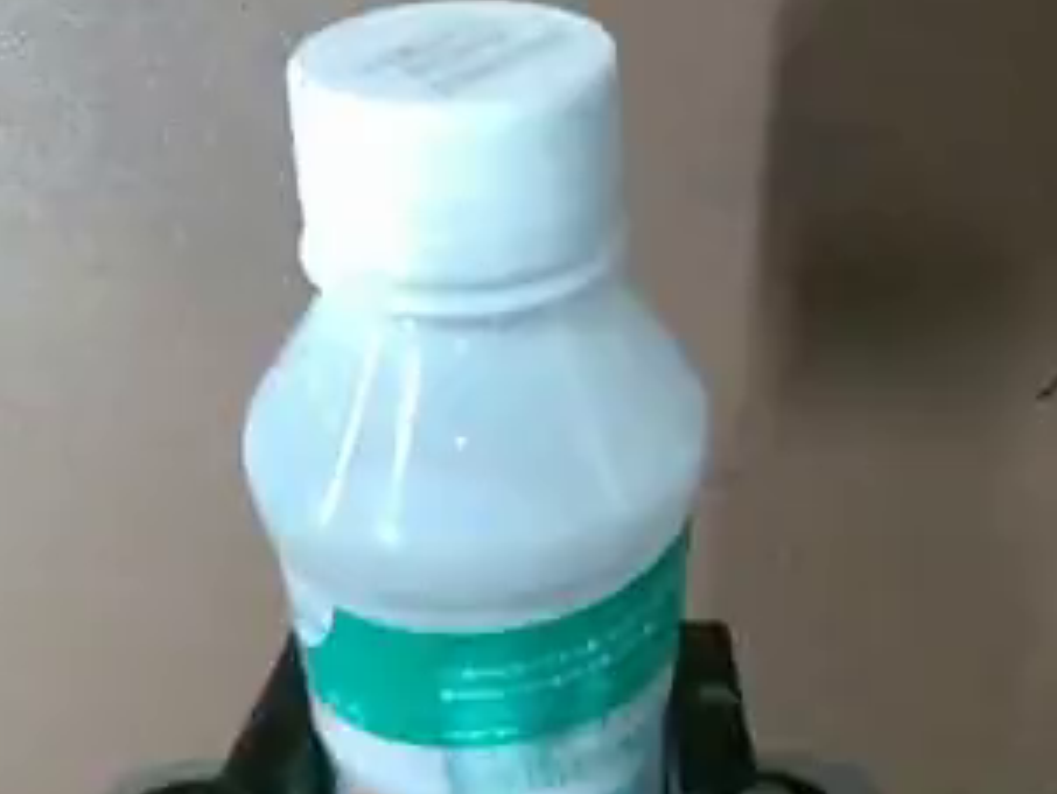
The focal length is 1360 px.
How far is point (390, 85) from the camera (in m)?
0.110
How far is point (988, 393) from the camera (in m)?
0.211
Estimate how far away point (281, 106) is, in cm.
20.3
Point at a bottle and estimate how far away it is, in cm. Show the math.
Position in the image: (474, 424)
Opposite edges: (254, 492), (687, 520)
Size in pixels = √((687 - 254)² + (520 - 492)²) = 434 px
Actual size ≈ 3.8 cm
Depth = focal length · actual size / size in pixels = 1360 · 3.8 / 434 = 11.9 cm
